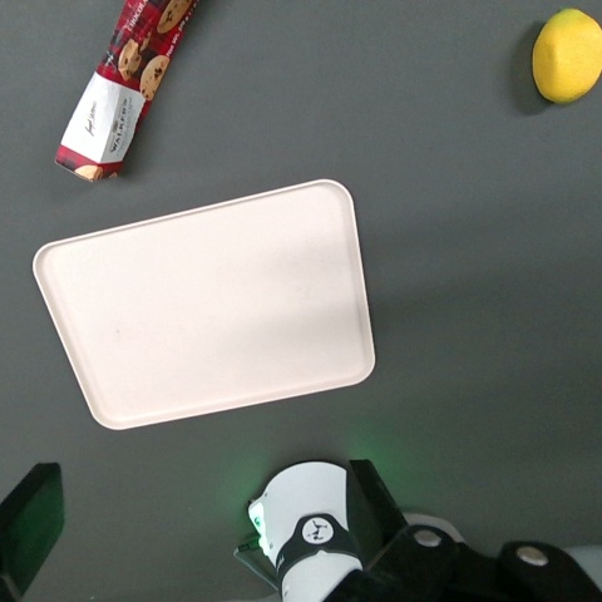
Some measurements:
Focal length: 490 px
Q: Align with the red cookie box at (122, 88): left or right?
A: left
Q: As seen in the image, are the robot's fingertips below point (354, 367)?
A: yep
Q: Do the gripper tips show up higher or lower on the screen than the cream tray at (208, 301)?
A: lower
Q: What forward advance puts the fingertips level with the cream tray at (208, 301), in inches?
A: 16.8 inches
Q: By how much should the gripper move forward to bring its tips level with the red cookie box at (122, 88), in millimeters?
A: 323 millimeters
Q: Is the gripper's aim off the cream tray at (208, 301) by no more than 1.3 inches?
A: yep
